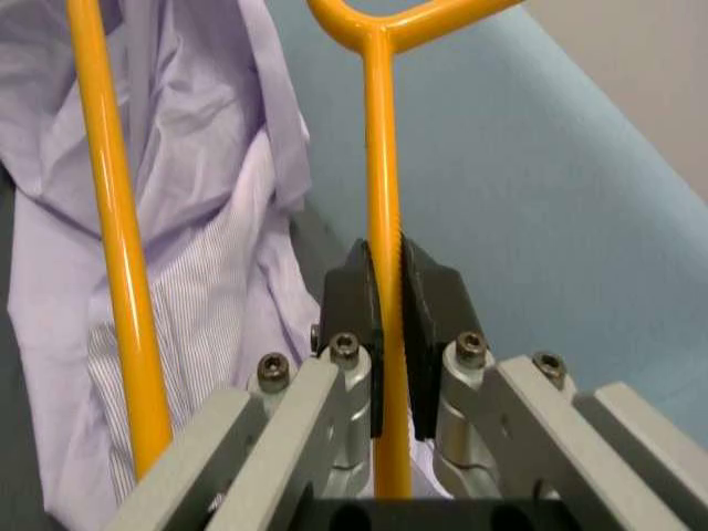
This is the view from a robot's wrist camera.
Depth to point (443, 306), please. 0.099 metres
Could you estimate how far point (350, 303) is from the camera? 0.101 metres
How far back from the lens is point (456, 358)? 0.086 metres
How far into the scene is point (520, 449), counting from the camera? 0.068 metres
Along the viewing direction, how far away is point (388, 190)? 0.125 metres
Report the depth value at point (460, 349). 0.085 metres
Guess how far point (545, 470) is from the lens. 0.063 metres
